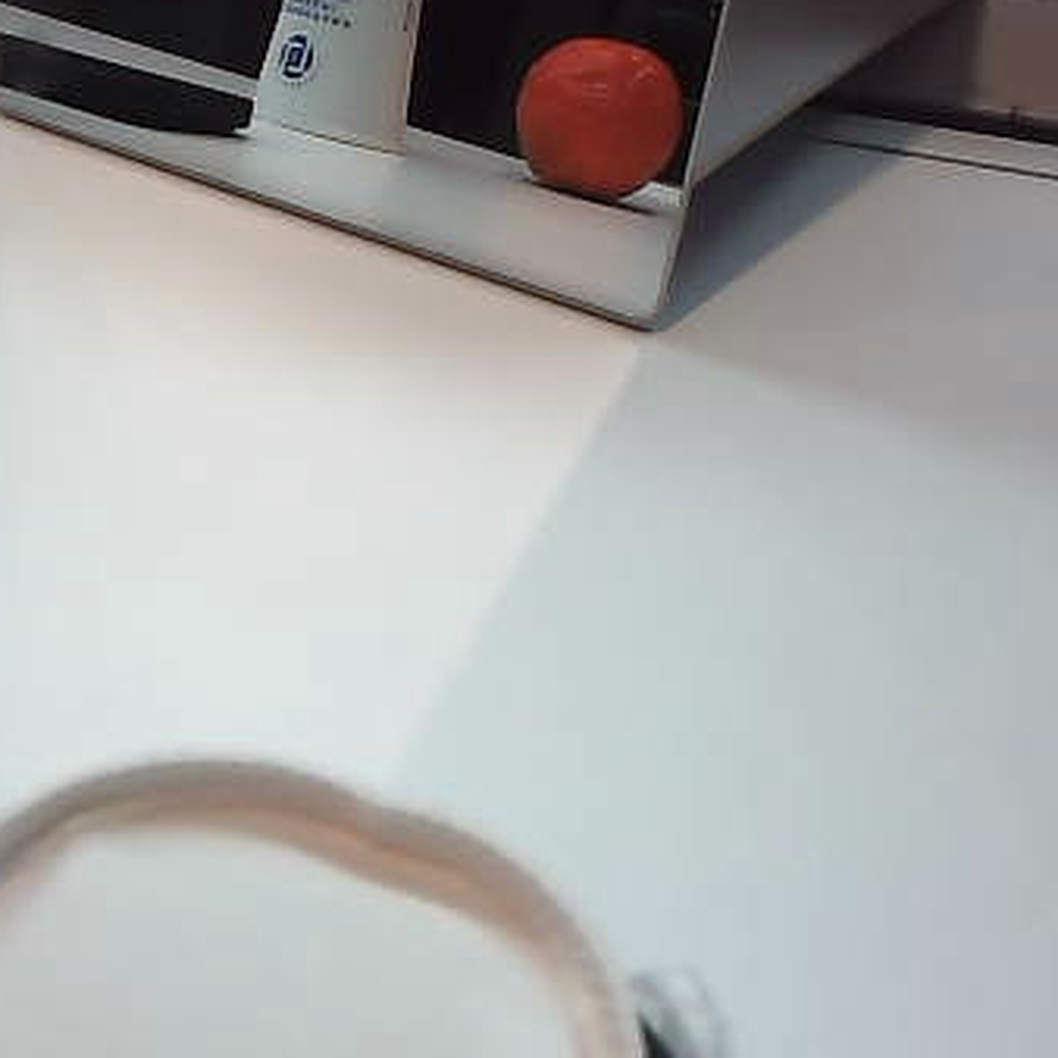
A lid slides in horizontally and hides the ball only after hiding the cup. From which side of the image does it enter: left or right?
Answer: left
To place a cup beside the cup on the side away from the ball, should it go left or right of the cup in the image?
Answer: left
